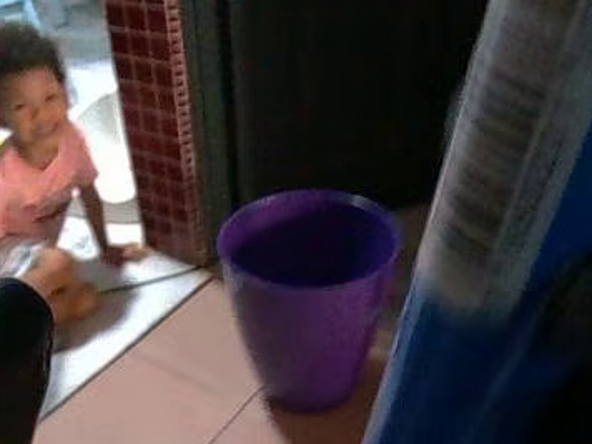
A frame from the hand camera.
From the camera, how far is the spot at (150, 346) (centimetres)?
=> Roughly 116.7 centimetres.
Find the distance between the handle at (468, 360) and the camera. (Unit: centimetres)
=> Approximately 7.9 centimetres.
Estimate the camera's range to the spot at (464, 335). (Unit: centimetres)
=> Roughly 7.7 centimetres from the viewpoint.
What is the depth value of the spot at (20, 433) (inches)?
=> Its depth is about 3.1 inches.
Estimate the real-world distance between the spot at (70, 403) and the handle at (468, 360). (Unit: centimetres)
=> Estimated: 108.8 centimetres.
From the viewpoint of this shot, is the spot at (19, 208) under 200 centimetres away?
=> Yes
